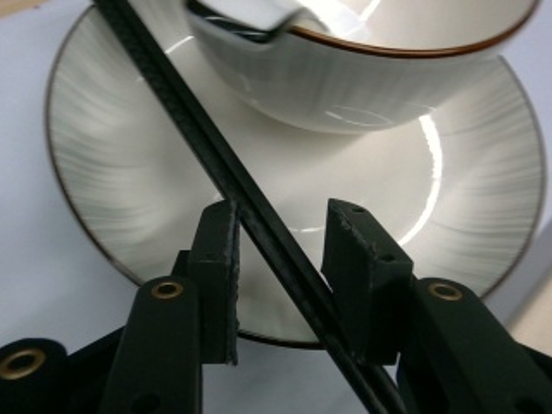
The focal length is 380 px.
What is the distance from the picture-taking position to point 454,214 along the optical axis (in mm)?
148

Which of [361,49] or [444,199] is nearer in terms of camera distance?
[361,49]

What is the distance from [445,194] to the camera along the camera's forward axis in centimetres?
15.5

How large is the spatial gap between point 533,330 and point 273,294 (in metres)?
0.102

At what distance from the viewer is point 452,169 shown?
0.160 m

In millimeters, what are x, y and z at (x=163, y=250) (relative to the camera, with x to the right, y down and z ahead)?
(-38, 15, 124)

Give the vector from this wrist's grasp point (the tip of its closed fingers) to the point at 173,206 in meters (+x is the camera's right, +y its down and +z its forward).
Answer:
(-0.040, -0.008, 0.024)

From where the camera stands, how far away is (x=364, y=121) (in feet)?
0.387

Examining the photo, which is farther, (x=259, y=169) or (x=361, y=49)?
(x=259, y=169)

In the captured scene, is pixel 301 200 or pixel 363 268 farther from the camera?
pixel 301 200

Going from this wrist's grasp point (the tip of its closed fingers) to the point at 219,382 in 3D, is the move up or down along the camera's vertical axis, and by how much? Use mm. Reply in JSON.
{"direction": "down", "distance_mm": 50}

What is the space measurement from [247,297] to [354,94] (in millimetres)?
69

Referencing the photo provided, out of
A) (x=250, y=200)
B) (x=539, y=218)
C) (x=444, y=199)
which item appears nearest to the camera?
(x=250, y=200)

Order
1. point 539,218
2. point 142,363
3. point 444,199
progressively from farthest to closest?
point 444,199, point 539,218, point 142,363

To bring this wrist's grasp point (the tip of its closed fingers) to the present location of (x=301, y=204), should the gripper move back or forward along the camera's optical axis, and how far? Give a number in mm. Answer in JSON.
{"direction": "forward", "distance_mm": 33}

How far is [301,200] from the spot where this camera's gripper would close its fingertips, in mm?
36

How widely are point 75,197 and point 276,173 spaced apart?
0.246ft

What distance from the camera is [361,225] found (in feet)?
0.287

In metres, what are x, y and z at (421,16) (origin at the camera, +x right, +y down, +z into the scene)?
(0.055, -0.073, 0.146)

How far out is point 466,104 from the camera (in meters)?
0.168

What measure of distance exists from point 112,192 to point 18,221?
41 millimetres

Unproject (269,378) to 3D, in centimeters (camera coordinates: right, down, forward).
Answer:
(-0.2, 5.7, 12.5)

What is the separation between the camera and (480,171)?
155 millimetres

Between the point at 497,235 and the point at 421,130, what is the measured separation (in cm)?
5.8

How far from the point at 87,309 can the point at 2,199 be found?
5.6 cm

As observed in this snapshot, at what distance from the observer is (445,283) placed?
7.4 centimetres

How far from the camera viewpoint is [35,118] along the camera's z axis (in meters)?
0.151
